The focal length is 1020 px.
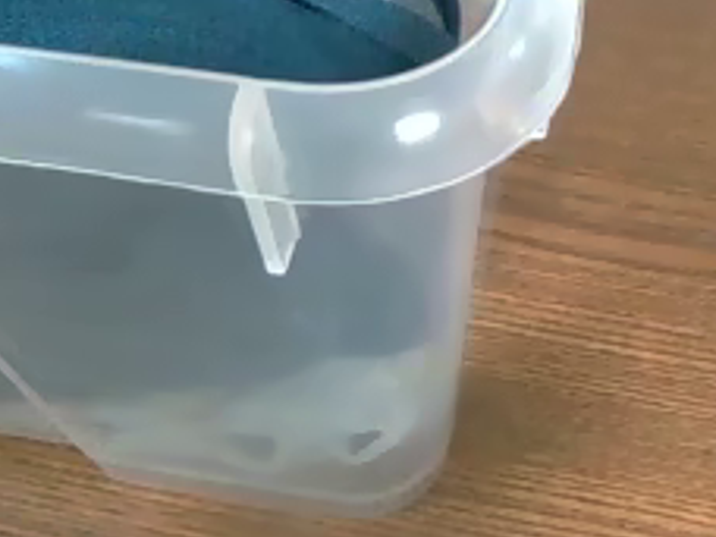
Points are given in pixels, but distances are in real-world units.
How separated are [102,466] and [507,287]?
10.3cm

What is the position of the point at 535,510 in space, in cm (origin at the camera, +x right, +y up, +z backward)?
(3.9, -5.3, -22.2)

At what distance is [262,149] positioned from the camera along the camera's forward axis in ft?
0.384

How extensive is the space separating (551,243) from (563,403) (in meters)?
0.048

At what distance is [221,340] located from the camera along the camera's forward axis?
176 mm

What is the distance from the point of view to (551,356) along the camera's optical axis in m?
0.245

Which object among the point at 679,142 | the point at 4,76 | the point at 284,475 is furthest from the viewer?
the point at 679,142

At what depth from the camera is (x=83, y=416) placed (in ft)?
0.707

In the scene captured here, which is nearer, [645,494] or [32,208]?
[32,208]

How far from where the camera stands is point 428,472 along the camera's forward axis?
8.78 inches

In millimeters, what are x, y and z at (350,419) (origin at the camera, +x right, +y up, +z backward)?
(-1, -28, -196)

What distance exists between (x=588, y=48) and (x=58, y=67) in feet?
0.730

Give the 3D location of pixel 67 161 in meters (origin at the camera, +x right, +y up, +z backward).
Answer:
(-0.032, 0.012, -0.122)

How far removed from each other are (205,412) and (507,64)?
10.9cm

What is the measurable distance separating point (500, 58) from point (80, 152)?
0.162 feet

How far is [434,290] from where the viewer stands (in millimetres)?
164

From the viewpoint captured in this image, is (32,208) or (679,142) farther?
(679,142)

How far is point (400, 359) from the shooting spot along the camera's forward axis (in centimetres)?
17.7

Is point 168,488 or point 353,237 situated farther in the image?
point 168,488

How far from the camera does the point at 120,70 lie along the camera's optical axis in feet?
0.389

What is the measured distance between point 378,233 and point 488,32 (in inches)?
1.47

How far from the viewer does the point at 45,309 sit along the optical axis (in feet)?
0.594

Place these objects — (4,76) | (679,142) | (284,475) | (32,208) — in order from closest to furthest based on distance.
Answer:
(4,76)
(32,208)
(284,475)
(679,142)
